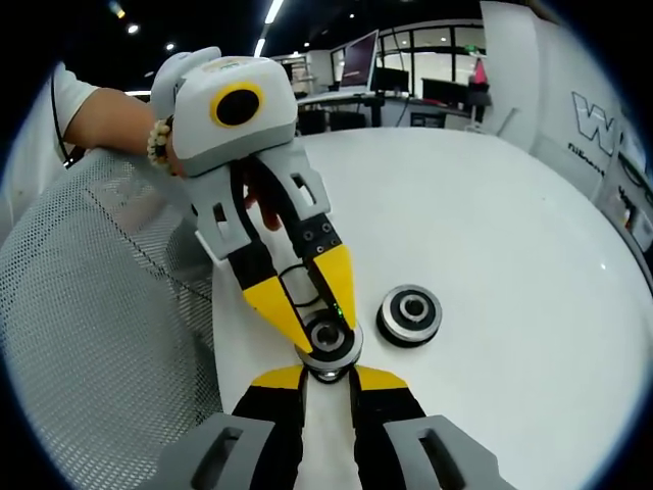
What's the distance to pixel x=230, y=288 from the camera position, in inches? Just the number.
6.9

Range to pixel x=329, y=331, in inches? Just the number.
4.9

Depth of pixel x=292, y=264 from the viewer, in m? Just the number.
0.191

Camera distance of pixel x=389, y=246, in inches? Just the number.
7.8

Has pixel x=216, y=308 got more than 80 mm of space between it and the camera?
yes

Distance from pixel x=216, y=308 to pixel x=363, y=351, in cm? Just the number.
12.3

